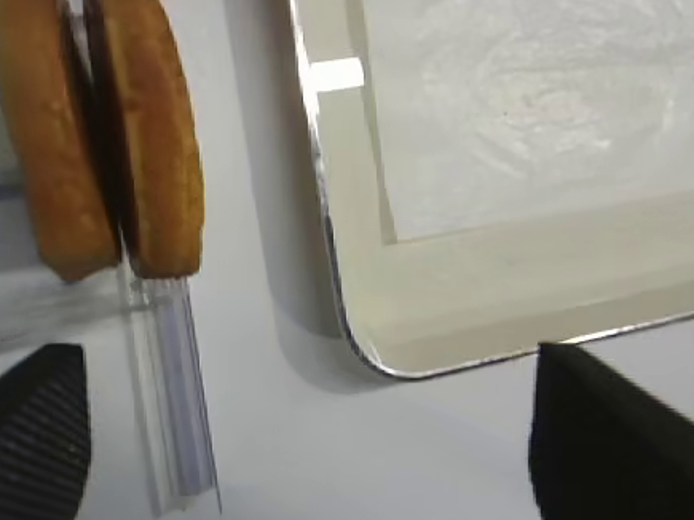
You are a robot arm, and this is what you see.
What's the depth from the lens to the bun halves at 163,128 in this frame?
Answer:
Roughly 19.6 centimetres.
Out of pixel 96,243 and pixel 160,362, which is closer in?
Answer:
That's pixel 96,243.
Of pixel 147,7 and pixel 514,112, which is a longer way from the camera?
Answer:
Pixel 514,112 is more distant.
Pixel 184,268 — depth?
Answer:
About 22.7 centimetres from the camera.
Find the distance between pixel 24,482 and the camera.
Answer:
9.6 centimetres from the camera.
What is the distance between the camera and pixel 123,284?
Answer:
Depth: 29.3 centimetres.
